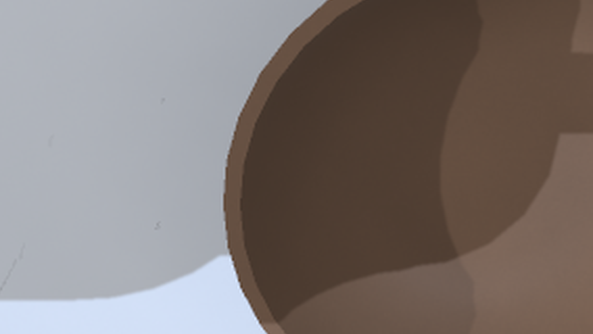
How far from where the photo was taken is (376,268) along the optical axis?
0.200 m

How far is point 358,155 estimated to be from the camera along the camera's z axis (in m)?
0.193

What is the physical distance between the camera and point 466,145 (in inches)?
7.49

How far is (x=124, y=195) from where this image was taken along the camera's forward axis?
207 mm

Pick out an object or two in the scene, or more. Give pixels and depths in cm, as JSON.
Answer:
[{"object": "bowl", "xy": [500, 191], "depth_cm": 19.3}]
